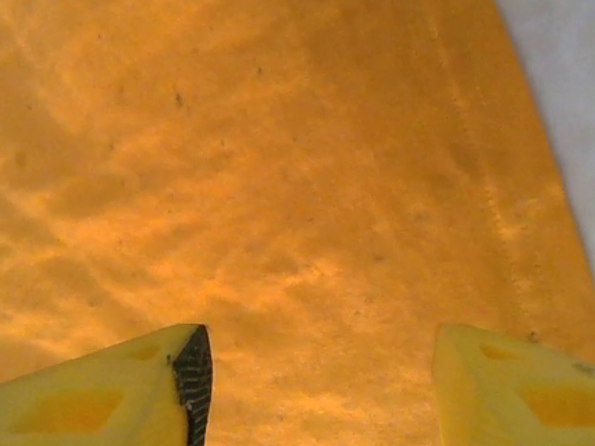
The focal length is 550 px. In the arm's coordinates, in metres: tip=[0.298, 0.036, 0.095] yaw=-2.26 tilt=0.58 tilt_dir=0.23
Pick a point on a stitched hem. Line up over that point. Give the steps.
Stitched hem: at (498, 181)
Going straight down, the gripper lands at: (447, 232)
Error right in the picture ≈ 0.014 m
Error up in the picture ≈ 0.017 m
Picture right, in the arm's axes = (cos(yaw), sin(yaw)) = (cos(-2.26), sin(-2.26)) = (-0.636, -0.772)
Picture up, in the arm's axes = (-sin(yaw), cos(yaw)) = (0.772, -0.636)
Move = error right × picture right + error up × picture up = 0.014 × (-0.636, -0.772) + 0.017 × (0.772, -0.636) = (0.004, -0.022) m
Goal = tip + move = (0.298, 0.036) + (0.004, -0.022) = (0.302, 0.014) m
Length of the move = √(0.004² + (-0.022)²) = 0.022 m
Already lined up (within 0.02 m)? 0.022 ≥ 0.02, so no
